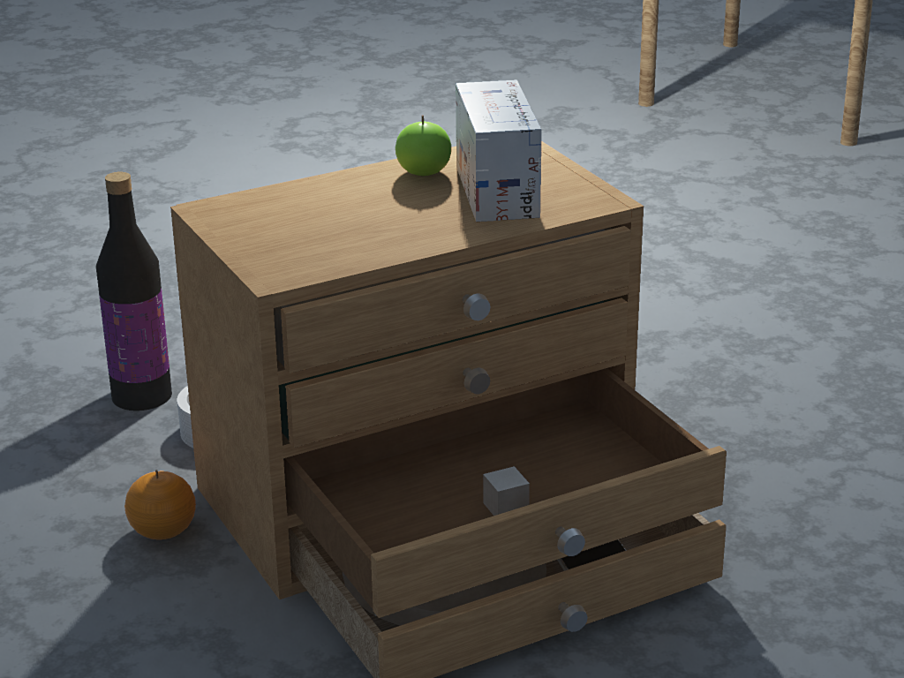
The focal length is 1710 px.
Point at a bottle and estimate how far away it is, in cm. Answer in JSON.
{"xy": [131, 306], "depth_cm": 207.7}
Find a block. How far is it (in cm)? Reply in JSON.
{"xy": [505, 491], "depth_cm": 172.9}
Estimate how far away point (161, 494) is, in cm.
186.0
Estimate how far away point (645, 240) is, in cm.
257.4
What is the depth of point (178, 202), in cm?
271.7
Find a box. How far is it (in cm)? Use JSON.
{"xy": [498, 150], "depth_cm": 174.4}
